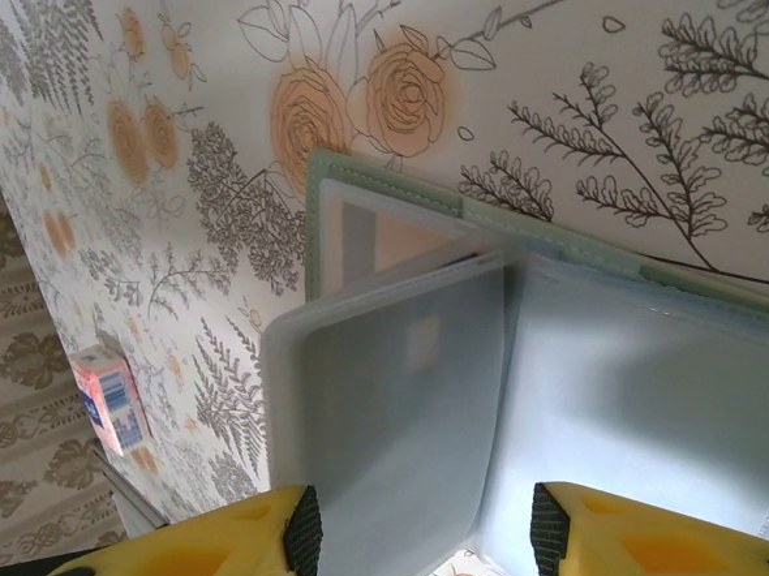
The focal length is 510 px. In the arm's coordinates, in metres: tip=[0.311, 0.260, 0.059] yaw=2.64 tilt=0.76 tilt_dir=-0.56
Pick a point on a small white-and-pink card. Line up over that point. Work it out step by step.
Small white-and-pink card: at (107, 391)
Going straight down, the gripper lands at: (550, 406)
Gap right in the picture: about -0.338 m
Gap up in the picture: about -0.124 m, after correcting for the viewing angle (in raw pixels, the point is above the landing spot)
Picture right, in the arm's axes = (cos(yaw), sin(yaw)) = (cos(2.64), sin(2.64)) = (-0.877, 0.481)
Picture up, in the arm's axes = (-sin(yaw), cos(yaw)) = (-0.481, -0.877)
Move = gap right * picture right + gap up * picture up = -0.338 * (-0.877, 0.481) + (-0.124) * (-0.481, -0.877) = (0.356, -0.054) m
Goal = tip + move = (0.311, 0.260) + (0.356, -0.054) = (0.667, 0.206) m
Length of the move = sqrt(0.356^2 + (-0.054)^2) = 0.360 m
Already lined up (within 0.02 m)? 0.360 >= 0.02, so no
